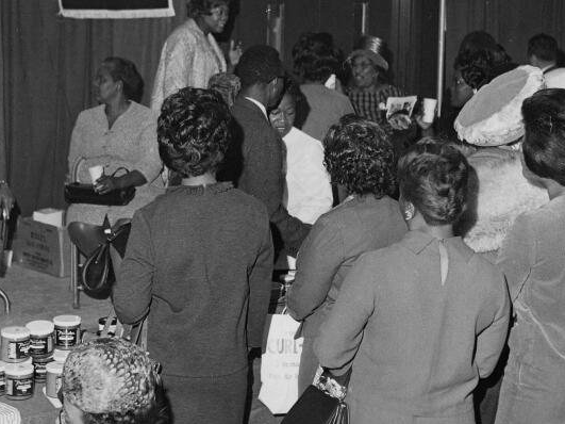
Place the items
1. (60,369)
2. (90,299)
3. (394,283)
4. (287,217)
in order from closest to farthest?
(394,283), (60,369), (287,217), (90,299)

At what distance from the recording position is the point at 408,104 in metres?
6.40

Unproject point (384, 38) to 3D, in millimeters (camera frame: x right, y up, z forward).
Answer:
(792, 1341, 8629)

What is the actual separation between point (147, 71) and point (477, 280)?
4.83 metres

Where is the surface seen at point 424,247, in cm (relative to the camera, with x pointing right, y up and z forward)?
(37, -9, 289)

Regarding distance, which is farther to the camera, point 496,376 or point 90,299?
point 90,299

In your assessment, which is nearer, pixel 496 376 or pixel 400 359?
pixel 400 359

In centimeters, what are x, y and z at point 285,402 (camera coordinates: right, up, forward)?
(1, -66, 388)

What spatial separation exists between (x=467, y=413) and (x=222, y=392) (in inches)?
28.0

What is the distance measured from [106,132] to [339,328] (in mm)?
3388

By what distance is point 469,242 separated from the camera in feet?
11.5

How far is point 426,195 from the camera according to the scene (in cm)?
290

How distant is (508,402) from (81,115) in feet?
12.0

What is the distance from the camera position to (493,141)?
3.57 metres

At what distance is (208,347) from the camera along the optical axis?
10.5ft

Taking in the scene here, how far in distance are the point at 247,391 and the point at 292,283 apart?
1.57 feet

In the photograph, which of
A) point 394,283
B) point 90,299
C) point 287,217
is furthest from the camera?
point 90,299

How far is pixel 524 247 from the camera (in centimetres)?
307

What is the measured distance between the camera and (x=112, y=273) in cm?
473

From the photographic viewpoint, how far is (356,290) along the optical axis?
2.89 metres

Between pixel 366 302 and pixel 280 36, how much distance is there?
560 centimetres

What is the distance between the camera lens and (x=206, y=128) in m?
3.17
